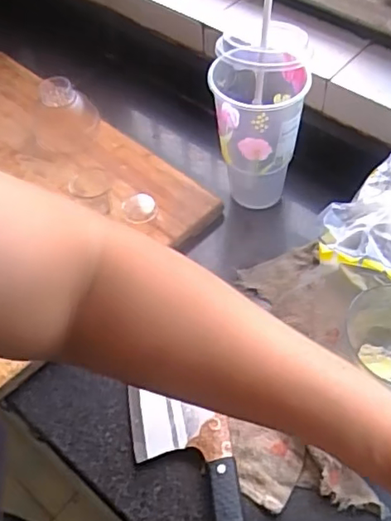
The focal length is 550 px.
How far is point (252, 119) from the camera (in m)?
0.59
